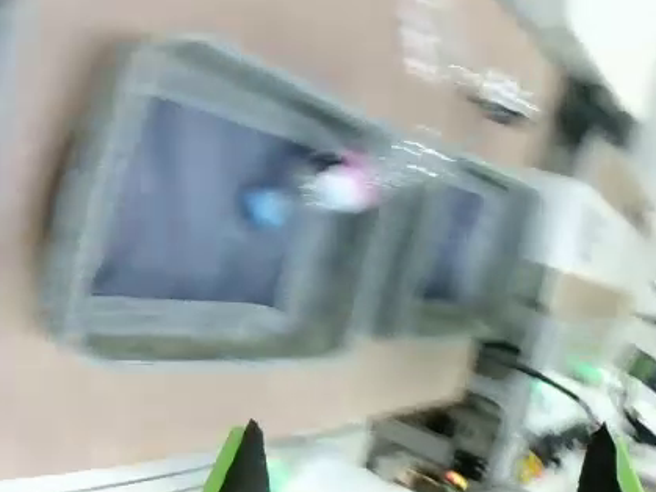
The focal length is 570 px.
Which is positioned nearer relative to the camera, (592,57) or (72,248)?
(72,248)

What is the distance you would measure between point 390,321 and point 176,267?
243 mm

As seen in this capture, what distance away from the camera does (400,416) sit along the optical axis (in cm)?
209.0

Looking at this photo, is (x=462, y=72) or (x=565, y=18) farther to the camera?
(x=565, y=18)

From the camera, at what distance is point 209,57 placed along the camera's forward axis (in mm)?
384

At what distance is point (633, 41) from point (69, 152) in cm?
137.3

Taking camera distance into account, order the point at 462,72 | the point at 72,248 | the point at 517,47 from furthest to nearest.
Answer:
the point at 517,47, the point at 462,72, the point at 72,248

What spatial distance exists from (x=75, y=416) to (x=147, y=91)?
261 mm

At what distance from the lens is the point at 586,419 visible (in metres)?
1.99

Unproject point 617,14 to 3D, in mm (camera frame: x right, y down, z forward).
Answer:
(652, -557, 1133)

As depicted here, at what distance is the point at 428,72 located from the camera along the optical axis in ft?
2.14

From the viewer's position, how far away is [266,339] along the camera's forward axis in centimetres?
54.5

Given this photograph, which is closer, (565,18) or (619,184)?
(565,18)

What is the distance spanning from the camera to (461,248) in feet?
2.63

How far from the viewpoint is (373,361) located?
720mm

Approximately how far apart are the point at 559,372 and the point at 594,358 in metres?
0.47

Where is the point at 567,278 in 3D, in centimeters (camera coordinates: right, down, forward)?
(77.6, 9.6, 173.6)

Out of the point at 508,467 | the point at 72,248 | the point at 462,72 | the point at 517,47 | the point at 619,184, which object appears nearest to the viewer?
the point at 72,248

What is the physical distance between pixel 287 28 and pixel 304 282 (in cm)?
24.8

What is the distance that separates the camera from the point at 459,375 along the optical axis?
91.1 cm

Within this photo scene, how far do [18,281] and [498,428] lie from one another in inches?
67.87

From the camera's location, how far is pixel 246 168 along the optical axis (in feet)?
1.63

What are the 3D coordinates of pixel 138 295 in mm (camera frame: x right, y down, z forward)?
(-154, 37, 443)
